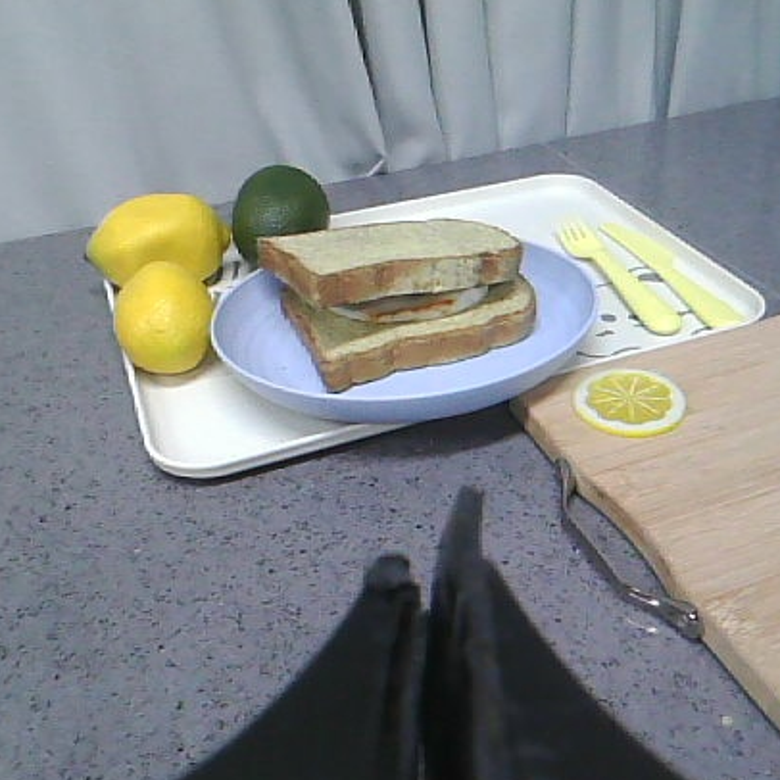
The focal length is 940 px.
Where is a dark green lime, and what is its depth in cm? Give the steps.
Location: (283, 202)
Endpoints: (232, 232), (320, 184)
Size in the image = √((320 − 232)² + (232 − 184)²) = 100 px
Physical size ≈ 6.8 cm
Depth = focal length × physical size / size in the image = 940 × 6.8 / 100 = 63.9 cm
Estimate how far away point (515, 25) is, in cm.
80.2
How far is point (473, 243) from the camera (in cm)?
55.1
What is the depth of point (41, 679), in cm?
38.2
